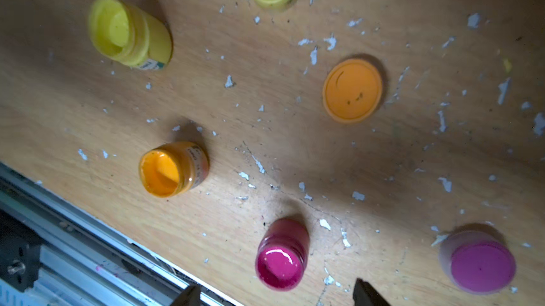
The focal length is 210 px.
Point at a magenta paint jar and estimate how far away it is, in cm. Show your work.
Position in the image: (282, 256)
Endpoints: (258, 249), (307, 259)
Size in the image = √((307 - 258)² + (259 - 249)²) = 50 px
Real size ≈ 3.1 cm
Depth = focal length × real size / size in the image = 210 × 3.1 / 50 = 13.0 cm
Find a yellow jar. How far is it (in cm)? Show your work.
Position in the image: (173, 166)
Endpoints: (166, 144), (182, 192)
Size in the image = √((182 - 166)² + (192 - 144)²) = 51 px
Real size ≈ 3.1 cm
Depth = focal length × real size / size in the image = 210 × 3.1 / 51 = 12.8 cm
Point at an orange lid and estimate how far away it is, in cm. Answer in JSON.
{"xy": [354, 82], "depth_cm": 11.9}
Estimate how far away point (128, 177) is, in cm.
18.3
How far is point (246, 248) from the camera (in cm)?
17.0
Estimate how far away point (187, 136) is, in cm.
16.2
